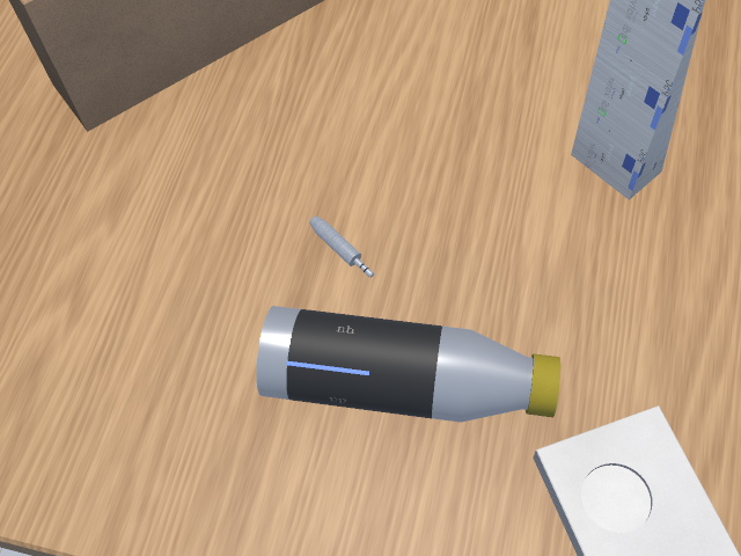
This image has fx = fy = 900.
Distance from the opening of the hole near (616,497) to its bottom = 3 mm
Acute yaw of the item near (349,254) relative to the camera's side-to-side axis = 48°
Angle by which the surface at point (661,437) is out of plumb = 90°
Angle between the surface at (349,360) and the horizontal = 23°
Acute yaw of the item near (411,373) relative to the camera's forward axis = 77°
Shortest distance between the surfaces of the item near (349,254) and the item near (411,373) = 39 mm
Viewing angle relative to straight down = 29°
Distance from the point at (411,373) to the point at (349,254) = 100 mm
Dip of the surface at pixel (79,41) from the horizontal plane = 90°
